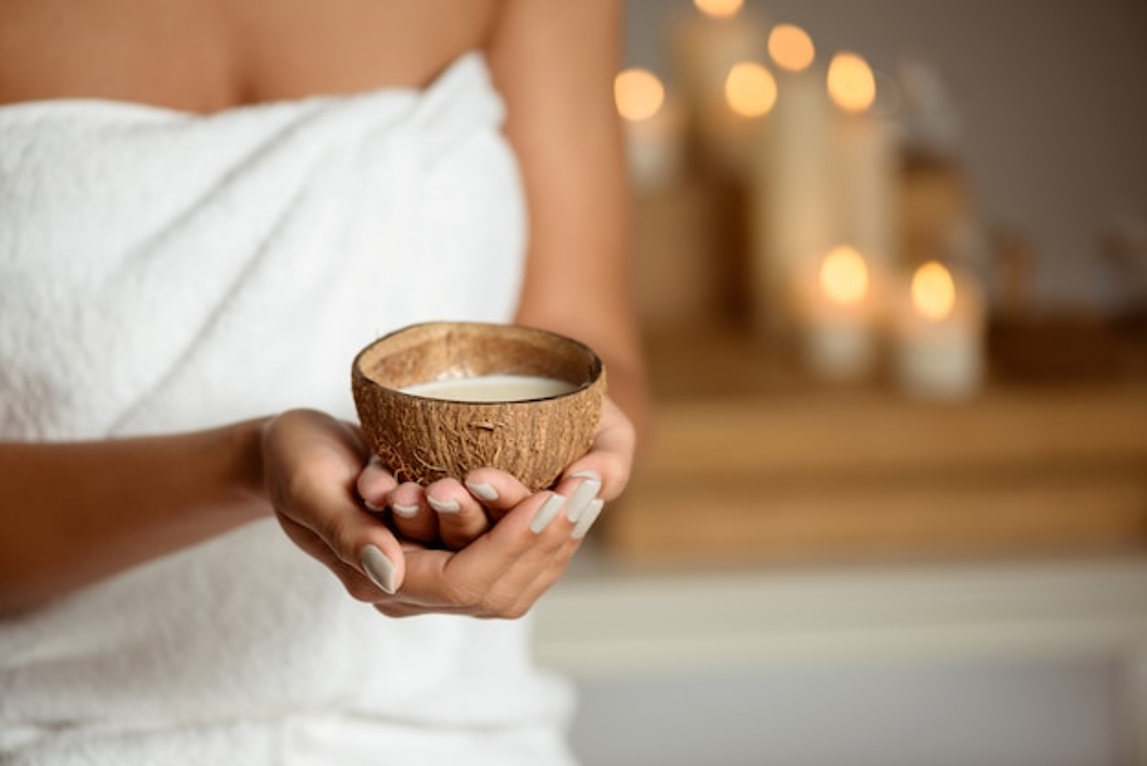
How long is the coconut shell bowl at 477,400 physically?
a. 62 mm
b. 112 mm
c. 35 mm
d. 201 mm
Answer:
b.
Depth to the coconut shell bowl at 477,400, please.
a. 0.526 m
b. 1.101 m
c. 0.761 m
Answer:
b.
